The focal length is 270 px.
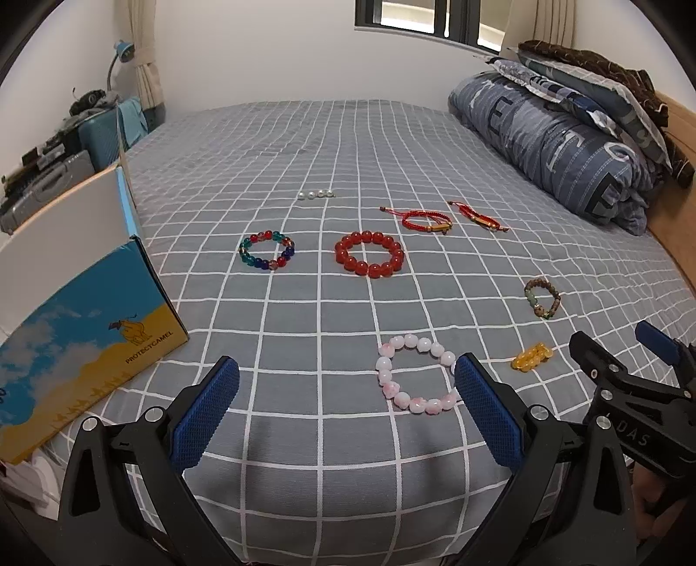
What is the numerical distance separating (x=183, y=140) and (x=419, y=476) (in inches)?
43.81

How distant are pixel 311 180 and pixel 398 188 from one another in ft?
0.531

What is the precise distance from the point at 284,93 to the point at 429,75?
2.184ft

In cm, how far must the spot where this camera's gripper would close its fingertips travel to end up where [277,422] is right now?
8.0

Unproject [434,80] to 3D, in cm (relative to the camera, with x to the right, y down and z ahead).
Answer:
(40.7, -94.1, 90.8)

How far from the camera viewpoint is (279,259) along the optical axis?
27.9cm

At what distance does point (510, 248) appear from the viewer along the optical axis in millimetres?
329

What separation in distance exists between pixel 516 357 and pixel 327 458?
187mm

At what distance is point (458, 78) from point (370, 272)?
48.58 inches

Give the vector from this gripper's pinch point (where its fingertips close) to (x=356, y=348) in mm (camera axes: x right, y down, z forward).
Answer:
(8, 16, 83)

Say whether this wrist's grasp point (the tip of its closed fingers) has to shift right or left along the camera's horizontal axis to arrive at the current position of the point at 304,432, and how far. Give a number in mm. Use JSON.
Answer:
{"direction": "left", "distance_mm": 27}

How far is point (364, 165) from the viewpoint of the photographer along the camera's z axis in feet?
1.814

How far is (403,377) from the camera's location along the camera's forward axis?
7.64 inches

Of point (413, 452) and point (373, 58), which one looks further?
point (373, 58)

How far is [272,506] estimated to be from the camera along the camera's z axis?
0.118 m

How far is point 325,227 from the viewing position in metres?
0.337

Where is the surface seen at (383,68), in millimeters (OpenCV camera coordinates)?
(164, -961, 884)

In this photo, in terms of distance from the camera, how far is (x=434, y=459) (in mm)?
143

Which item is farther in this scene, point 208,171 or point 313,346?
point 208,171

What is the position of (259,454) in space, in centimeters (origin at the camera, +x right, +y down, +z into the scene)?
(-5.6, 11.0, 14.2)

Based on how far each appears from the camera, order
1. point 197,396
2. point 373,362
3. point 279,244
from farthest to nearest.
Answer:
1. point 279,244
2. point 373,362
3. point 197,396

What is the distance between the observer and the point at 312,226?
1.107 feet

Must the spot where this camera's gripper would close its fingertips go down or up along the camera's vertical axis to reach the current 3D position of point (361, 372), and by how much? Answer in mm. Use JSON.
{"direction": "down", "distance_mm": 31}

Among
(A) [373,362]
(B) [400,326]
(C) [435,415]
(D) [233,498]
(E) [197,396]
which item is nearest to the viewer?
(E) [197,396]

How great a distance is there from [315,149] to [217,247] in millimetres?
462

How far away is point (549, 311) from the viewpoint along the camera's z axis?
0.247m

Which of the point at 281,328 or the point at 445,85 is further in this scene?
the point at 445,85
